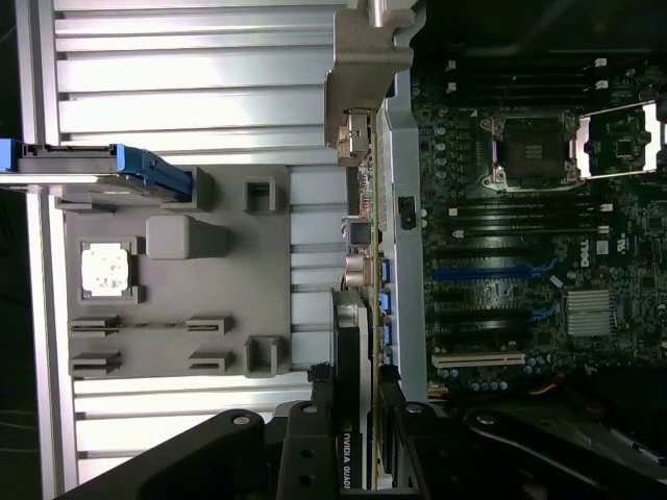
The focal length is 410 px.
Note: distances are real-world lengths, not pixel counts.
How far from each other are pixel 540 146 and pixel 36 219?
0.502 metres

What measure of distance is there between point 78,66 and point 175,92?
0.101m

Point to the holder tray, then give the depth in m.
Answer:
(177, 314), 0.406 m

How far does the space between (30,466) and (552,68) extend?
1681 millimetres

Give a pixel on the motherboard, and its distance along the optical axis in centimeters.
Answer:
(520,260), 39.8 centimeters

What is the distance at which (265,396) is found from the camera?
418 mm

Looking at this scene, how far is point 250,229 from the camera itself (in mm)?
408

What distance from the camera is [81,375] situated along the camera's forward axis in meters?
0.385

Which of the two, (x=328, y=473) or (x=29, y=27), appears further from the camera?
(x=29, y=27)

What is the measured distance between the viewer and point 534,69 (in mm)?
393

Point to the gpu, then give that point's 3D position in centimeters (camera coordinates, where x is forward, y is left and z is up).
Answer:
(352,343), at (14.0, -0.7, -3.0)

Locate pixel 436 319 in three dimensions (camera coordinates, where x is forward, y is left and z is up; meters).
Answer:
(0.398, -0.101, -0.062)

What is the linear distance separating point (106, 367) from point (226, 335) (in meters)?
0.113

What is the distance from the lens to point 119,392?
0.414 m

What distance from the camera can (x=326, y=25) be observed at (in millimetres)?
410

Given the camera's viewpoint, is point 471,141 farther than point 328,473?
Yes

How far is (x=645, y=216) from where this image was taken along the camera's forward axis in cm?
40.2

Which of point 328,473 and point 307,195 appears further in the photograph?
point 307,195

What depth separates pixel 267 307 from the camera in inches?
16.15

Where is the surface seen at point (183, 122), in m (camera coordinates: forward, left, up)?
(0.410, 0.149, 0.134)
